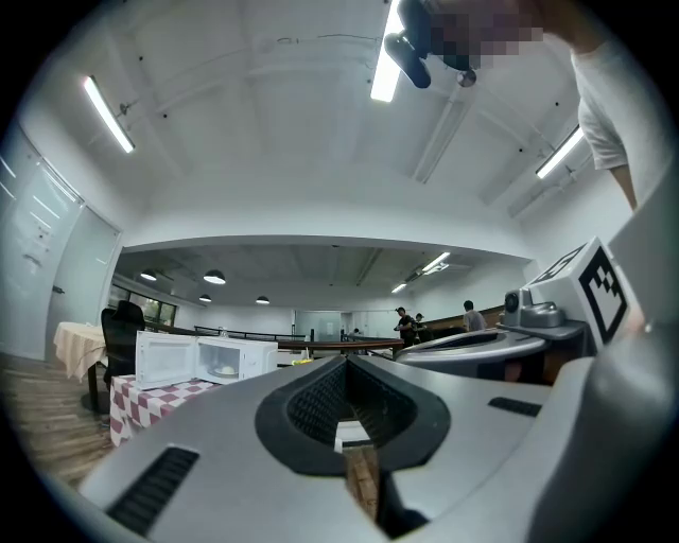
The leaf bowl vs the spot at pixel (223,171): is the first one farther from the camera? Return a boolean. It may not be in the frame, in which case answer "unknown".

unknown

